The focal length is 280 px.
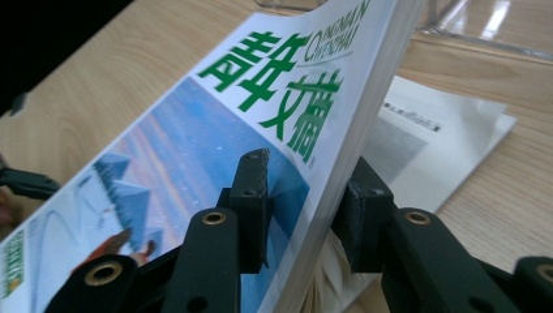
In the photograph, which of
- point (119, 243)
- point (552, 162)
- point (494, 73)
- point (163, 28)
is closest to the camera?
point (552, 162)

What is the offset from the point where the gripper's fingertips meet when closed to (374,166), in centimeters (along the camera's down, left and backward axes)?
(-0.4, -3.8, -2.1)

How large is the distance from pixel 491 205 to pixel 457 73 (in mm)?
69

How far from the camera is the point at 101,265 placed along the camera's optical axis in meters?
0.058

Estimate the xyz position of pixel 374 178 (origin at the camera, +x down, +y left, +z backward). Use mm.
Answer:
(6, -28, -81)

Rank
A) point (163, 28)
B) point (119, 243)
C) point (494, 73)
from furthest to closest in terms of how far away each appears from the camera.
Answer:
1. point (163, 28)
2. point (119, 243)
3. point (494, 73)

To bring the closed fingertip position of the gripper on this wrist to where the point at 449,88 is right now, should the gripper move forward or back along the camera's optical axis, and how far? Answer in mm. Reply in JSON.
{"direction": "forward", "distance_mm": 25}

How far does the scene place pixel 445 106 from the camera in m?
0.134

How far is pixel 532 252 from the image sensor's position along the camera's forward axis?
0.311 ft

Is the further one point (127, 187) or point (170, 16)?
point (170, 16)

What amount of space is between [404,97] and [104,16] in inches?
19.23

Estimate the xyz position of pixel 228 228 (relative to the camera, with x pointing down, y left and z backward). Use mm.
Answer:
(17, 11, -67)

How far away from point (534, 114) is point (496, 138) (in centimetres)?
1.8

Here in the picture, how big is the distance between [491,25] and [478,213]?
0.104m

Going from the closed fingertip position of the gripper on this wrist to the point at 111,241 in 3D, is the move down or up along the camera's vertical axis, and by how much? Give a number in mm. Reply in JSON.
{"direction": "down", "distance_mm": 43}

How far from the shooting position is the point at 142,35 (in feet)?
1.114

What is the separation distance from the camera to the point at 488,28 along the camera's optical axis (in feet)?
0.479

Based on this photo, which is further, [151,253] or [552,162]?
[151,253]

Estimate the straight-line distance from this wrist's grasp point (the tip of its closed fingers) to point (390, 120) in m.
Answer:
0.063

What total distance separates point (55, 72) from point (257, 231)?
1.594 ft

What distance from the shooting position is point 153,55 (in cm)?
30.0

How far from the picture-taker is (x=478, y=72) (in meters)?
0.136

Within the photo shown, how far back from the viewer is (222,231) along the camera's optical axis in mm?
66

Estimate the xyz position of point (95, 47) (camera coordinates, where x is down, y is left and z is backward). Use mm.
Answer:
(-154, 251, -393)

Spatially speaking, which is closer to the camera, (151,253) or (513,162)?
(513,162)

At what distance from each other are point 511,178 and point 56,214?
270 mm

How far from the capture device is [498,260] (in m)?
0.097
